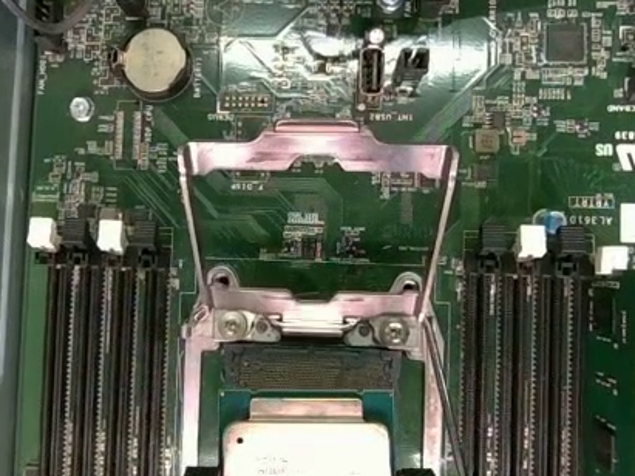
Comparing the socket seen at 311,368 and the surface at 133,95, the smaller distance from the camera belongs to the socket seen at 311,368.
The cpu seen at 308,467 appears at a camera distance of 15.2 cm.
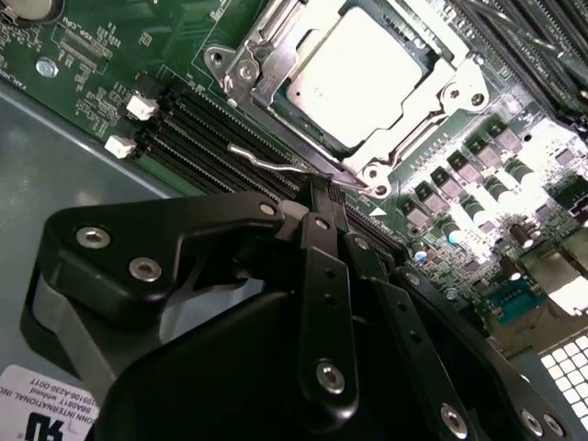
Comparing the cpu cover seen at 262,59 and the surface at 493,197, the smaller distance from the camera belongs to the cpu cover seen at 262,59.
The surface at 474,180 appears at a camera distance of 16.6 cm.
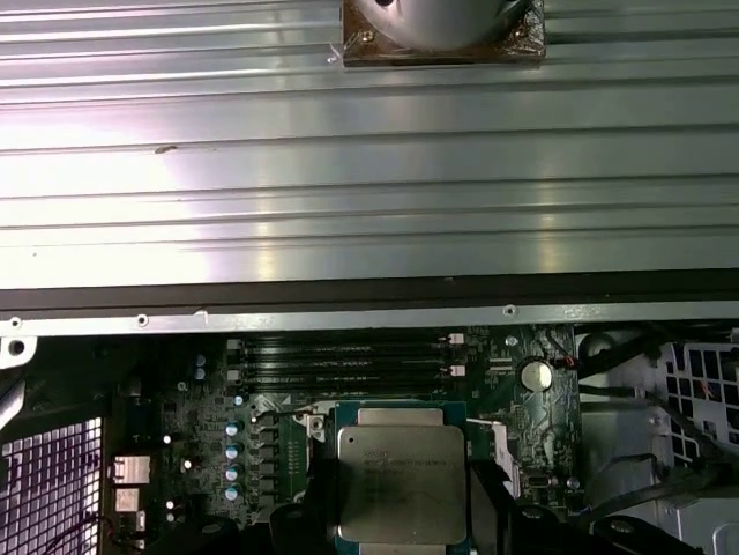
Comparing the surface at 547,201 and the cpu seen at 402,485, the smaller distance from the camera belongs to the cpu seen at 402,485.
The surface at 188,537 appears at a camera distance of 10.2 cm.
